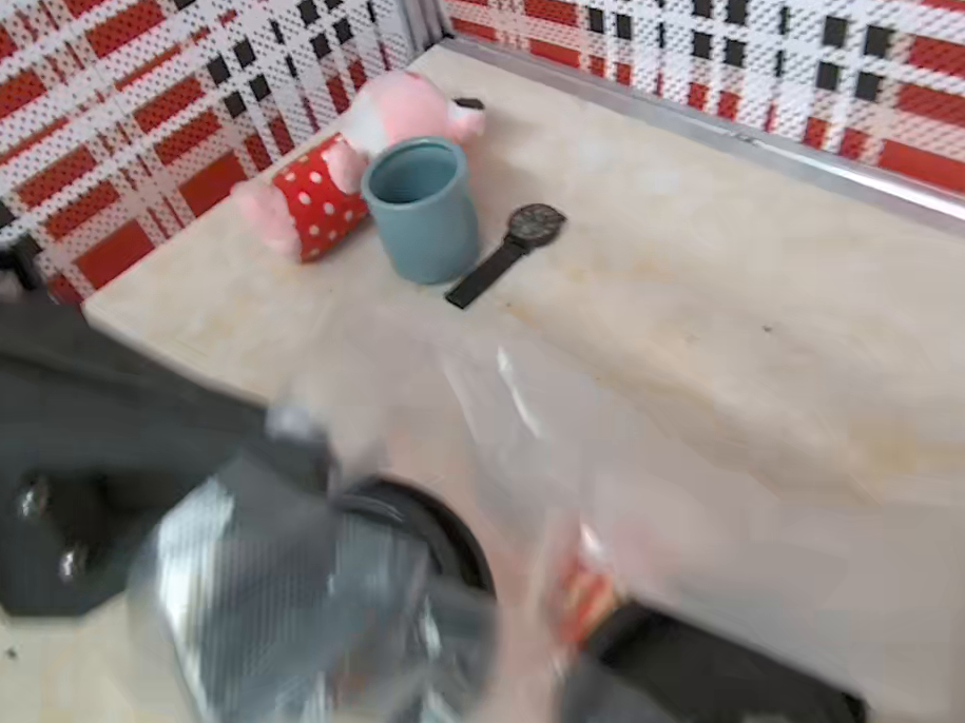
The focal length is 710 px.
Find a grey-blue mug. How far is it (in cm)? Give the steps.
Position in the image: (418, 175)
Edge pixels: (374, 220), (473, 202)
Size in pixels = √((473 − 374)² + (220 − 202)²) = 101 px
True size ≈ 7.0 cm
Depth = focal length × true size ÷ size in pixels = 710 × 7.0 ÷ 101 = 49.2 cm
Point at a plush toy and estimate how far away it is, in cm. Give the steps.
Position in the image: (305, 206)
Edge pixels: (260, 235), (441, 94)
Size in pixels = √((441 − 260)² + (235 − 94)²) = 229 px
True size ≈ 17.2 cm
Depth = focal length × true size ÷ size in pixels = 710 × 17.2 ÷ 229 = 53.3 cm
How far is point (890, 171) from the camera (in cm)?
55.1
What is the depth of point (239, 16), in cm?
66.8
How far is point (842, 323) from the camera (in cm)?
44.5
